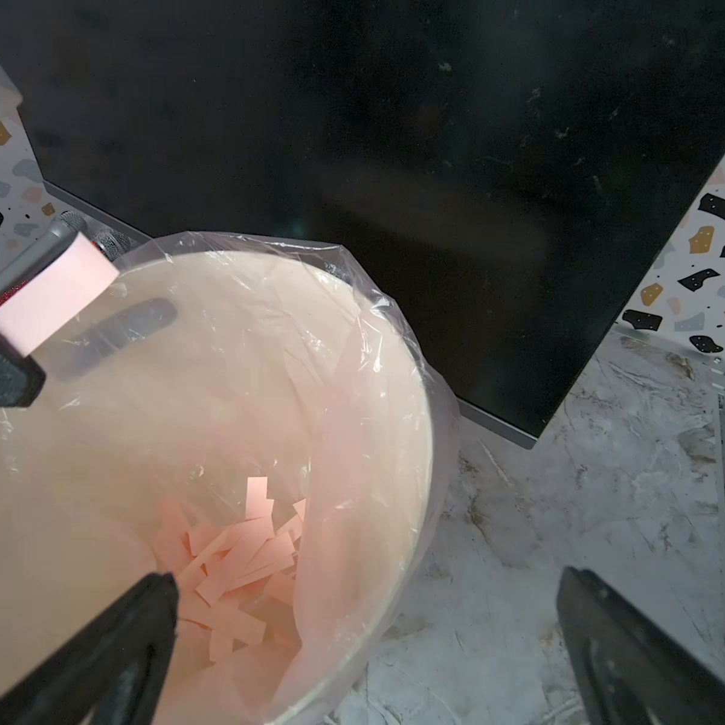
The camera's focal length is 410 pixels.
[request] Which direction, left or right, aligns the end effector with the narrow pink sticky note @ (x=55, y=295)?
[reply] Left.
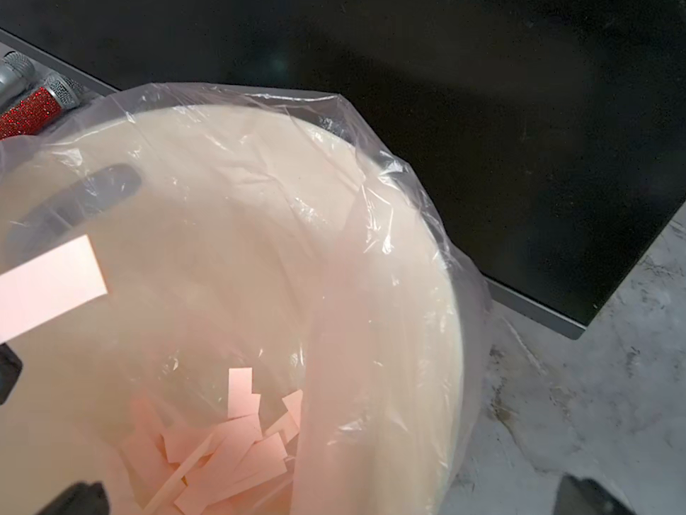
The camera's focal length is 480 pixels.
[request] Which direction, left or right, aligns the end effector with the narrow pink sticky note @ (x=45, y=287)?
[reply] Left.
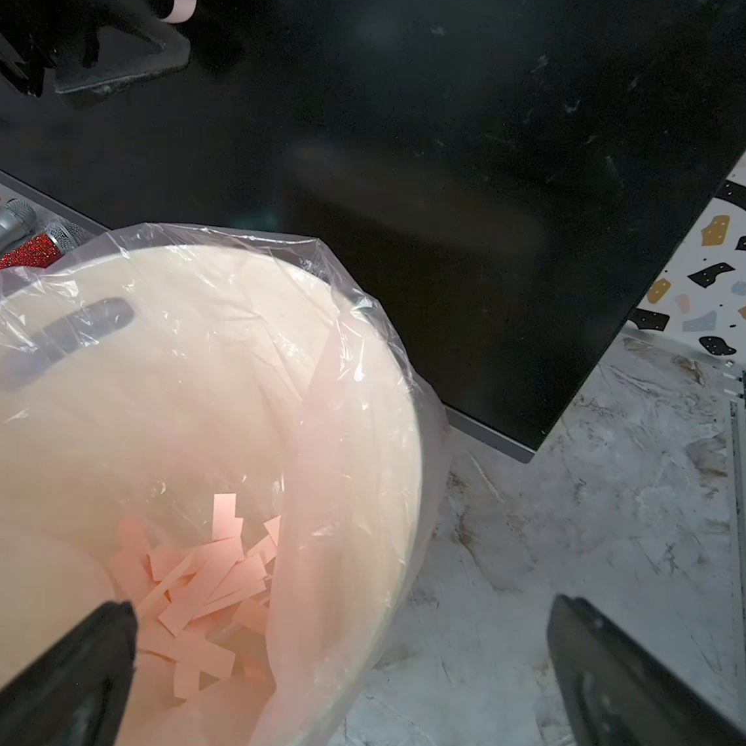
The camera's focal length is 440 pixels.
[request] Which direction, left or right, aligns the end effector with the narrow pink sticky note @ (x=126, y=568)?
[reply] Left.
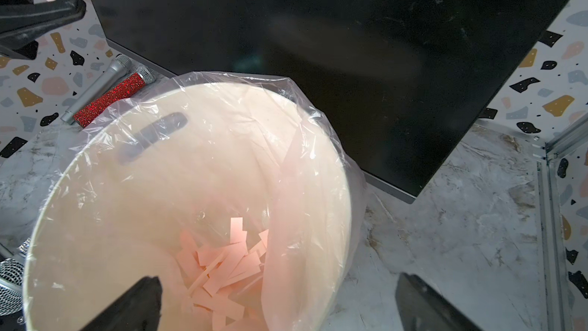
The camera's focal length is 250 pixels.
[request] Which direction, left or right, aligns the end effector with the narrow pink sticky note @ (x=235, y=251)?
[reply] Left.
